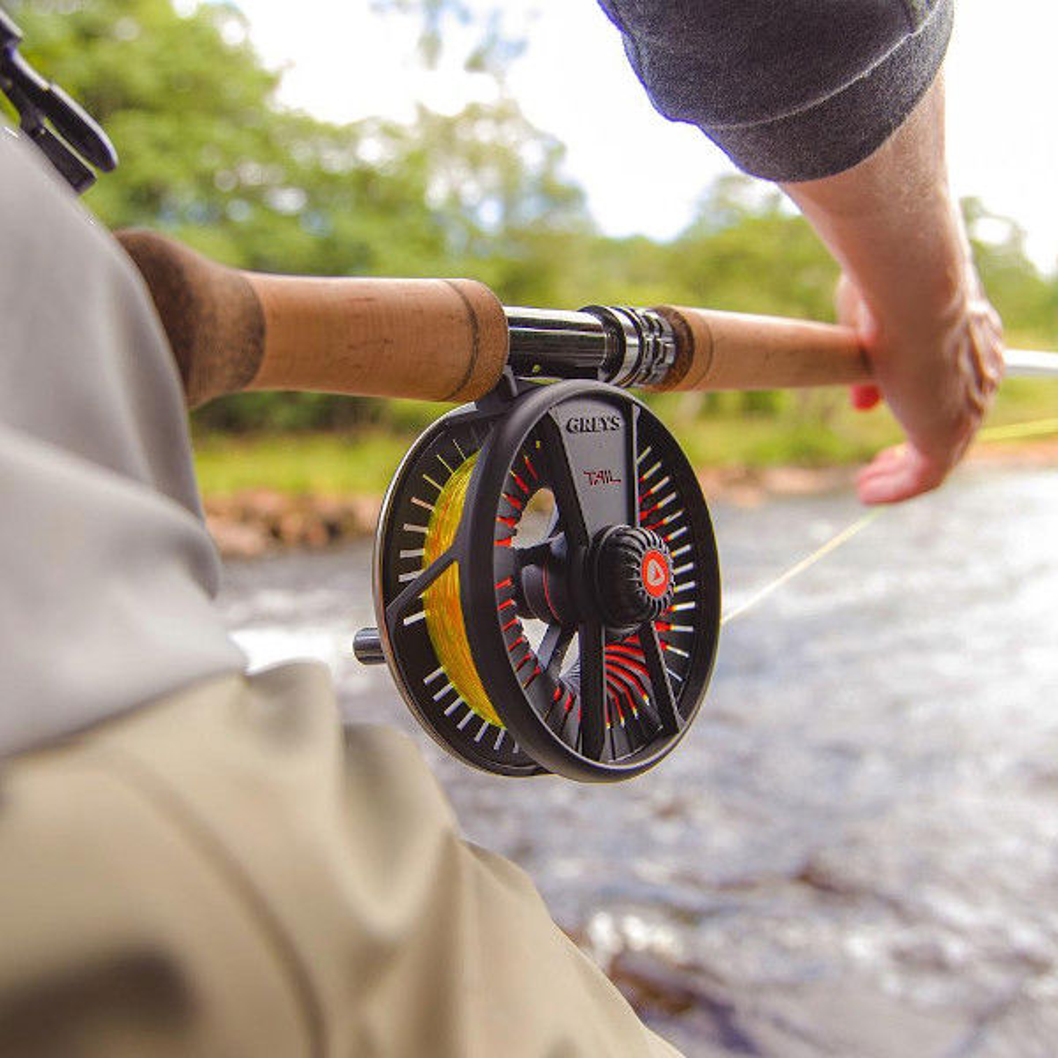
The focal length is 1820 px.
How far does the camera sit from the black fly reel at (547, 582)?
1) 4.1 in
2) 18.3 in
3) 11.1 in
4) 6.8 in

2)

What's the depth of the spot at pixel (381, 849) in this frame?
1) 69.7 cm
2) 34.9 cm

2)

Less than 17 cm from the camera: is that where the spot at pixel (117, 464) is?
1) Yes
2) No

2)

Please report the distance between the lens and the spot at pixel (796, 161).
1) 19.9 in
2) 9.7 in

1)

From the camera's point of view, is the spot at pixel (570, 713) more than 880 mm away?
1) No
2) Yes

1)

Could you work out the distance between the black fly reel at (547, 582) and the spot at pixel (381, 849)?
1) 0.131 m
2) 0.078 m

1)

